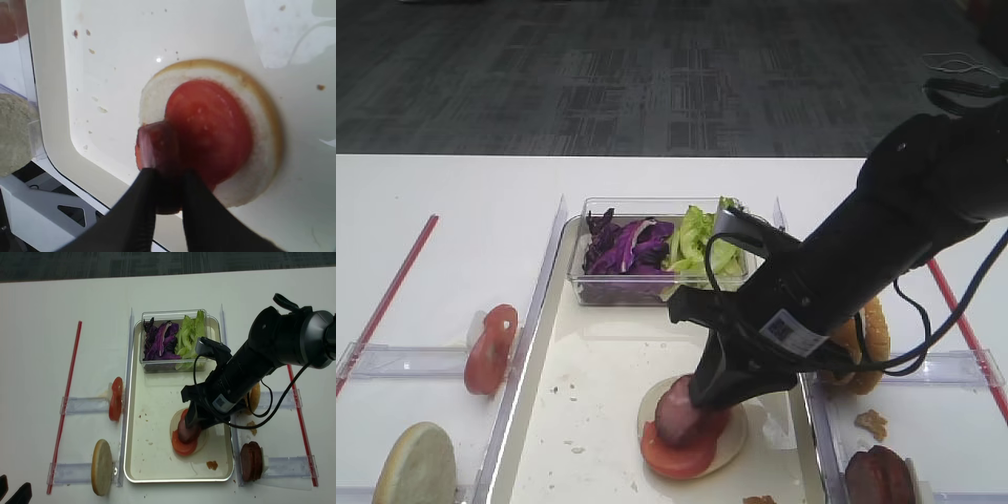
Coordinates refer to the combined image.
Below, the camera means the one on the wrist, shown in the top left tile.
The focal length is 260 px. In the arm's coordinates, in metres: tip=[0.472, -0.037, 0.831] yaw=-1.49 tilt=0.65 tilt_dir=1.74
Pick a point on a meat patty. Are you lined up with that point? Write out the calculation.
Meat patty: pixel (158, 144)
Going straight down, the gripper lands at: (168, 189)
Error right in the picture ≈ -0.006 m
Error up in the picture ≈ 0.022 m
Picture right, in the arm's axes = (cos(yaw), sin(yaw)) = (cos(-1.49), sin(-1.49)) = (0.081, -0.997)
Picture up, in the arm's axes = (-sin(yaw), cos(yaw)) = (0.997, 0.081)
Move = error right · picture right + error up · picture up = -0.006 · (0.081, -0.997) + 0.022 · (0.997, 0.081) = (0.021, 0.008) m
Goal = tip + move = (0.472, -0.037) + (0.021, 0.008) = (0.493, -0.029) m
Length of the move = √(0.021² + 0.008²) = 0.022 m
Lined up (within 0.02 m)? 0.022 ≥ 0.02, so no
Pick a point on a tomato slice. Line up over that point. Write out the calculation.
Tomato slice: pixel (209, 131)
Going straight down, the gripper lands at: (168, 189)
Error right in the picture ≈ 0.002 m
Error up in the picture ≈ 0.017 m
Picture right, in the arm's axes = (cos(yaw), sin(yaw)) = (cos(-1.49), sin(-1.49)) = (0.081, -0.997)
Picture up, in the arm's axes = (-sin(yaw), cos(yaw)) = (0.997, 0.081)
Move = error right · picture right + error up · picture up = 0.002 · (0.081, -0.997) + 0.017 · (0.997, 0.081) = (0.017, -0.001) m
Goal = tip + move = (0.472, -0.037) + (0.017, -0.001) = (0.489, -0.038) m
Length of the move = √(0.017² + (-0.001)²) = 0.017 m
Lined up to begin with (within 0.02 m)? 0.017 < 0.02, so yes
